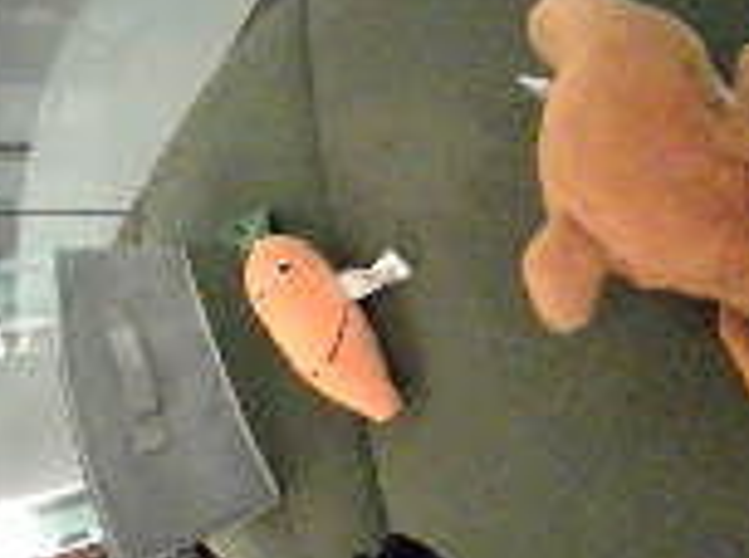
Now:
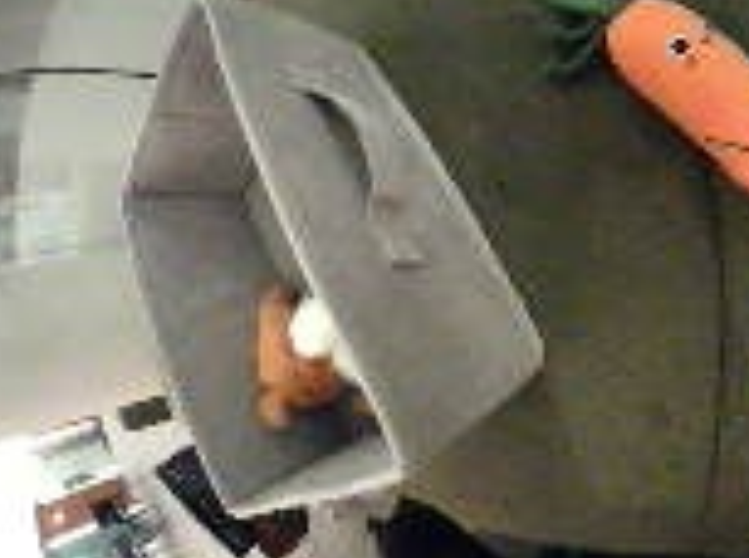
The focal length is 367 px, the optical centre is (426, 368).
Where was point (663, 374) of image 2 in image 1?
[347, 515]
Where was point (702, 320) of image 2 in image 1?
[359, 480]
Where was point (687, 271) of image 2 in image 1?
[344, 443]
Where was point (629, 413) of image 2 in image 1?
[338, 538]
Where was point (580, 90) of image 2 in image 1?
hidden
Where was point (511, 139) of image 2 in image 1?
[255, 337]
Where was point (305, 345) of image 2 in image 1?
hidden
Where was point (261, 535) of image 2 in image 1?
out of view
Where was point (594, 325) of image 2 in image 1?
[307, 474]
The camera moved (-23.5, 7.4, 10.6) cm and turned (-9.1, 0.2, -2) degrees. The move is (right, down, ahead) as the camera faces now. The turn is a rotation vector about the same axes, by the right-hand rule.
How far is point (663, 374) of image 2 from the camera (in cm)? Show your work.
In image 1: (347, 515)
Lens distortion: too large to triangulate
Estimated depth ≈ 22.2 cm
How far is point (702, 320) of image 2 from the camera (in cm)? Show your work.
In image 1: (359, 480)
Lens distortion: too large to triangulate
Estimated depth ≈ 19.9 cm
